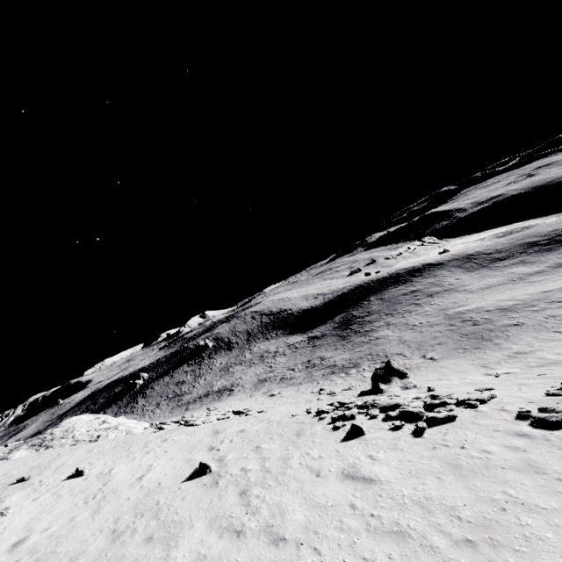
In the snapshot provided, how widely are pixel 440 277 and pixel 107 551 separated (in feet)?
216

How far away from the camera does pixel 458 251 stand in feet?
239

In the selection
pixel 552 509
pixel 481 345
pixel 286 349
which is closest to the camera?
pixel 552 509

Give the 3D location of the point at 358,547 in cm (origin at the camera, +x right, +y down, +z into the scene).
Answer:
(176, 605, 638)

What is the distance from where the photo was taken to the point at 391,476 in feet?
28.5

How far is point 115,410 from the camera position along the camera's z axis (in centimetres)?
7519

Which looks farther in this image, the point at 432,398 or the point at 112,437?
the point at 112,437

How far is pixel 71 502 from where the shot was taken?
11.6 metres

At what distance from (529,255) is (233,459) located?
61.5 m

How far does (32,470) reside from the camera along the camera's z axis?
659 inches

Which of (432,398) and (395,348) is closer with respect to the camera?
(432,398)

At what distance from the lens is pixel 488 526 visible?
20.1 feet

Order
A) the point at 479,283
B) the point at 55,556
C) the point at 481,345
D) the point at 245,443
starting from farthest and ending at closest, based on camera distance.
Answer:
1. the point at 479,283
2. the point at 481,345
3. the point at 245,443
4. the point at 55,556

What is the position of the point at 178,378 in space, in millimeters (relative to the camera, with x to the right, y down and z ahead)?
(-28602, 27374, 78562)

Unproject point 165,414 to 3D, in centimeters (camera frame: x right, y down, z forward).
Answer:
(-2462, 2836, 5991)

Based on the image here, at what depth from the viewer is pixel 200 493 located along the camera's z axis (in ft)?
33.1

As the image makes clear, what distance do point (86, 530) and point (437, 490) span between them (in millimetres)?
11145

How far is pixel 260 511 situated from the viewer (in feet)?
27.5

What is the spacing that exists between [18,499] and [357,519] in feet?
51.4

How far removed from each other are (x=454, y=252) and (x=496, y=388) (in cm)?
6794

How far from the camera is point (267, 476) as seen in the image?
1036 centimetres

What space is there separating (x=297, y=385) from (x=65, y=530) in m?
31.5

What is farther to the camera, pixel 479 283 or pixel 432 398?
pixel 479 283
